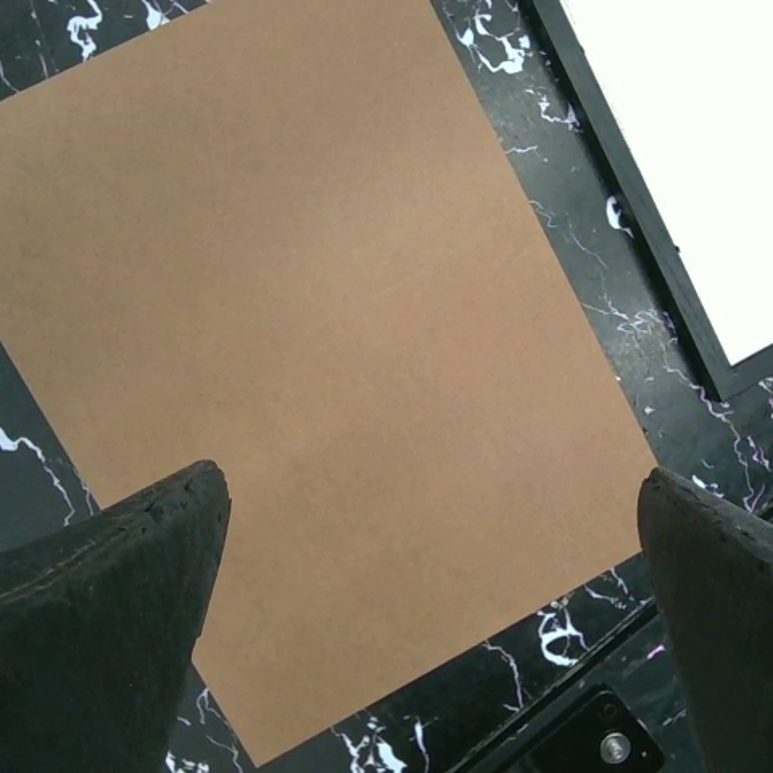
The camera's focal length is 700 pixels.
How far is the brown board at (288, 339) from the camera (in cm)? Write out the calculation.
Actual span ≈ 30.2 cm
Edges: (74, 461), (529, 204)
Span in the image = √((529 - 74)² + (461 - 204)²) = 523 px
Depth = focal length · actual span / span in the image = 700 · 30.2 / 523 = 40.4 cm
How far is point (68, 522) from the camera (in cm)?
39.5
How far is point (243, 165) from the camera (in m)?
0.394
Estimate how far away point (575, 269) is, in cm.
42.3
